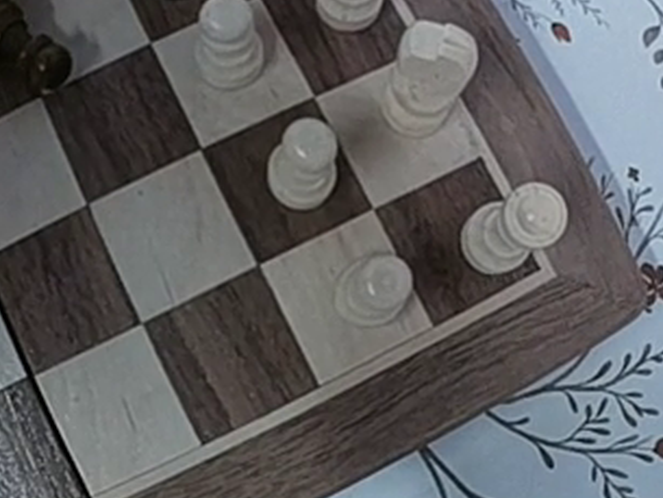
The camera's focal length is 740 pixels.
the surface at <131, 144> distance from the surface at <320, 7> (m): 0.056
3D dist the surface at <16, 433> to the surface at <148, 68> (m): 0.092
the surface at <320, 7> depth estimate (m): 0.175
the surface at <148, 68> depth value (m): 0.172
the surface at <392, 175> distance from lens (m): 0.174
the surface at <131, 144> depth (from camera) (m): 0.169
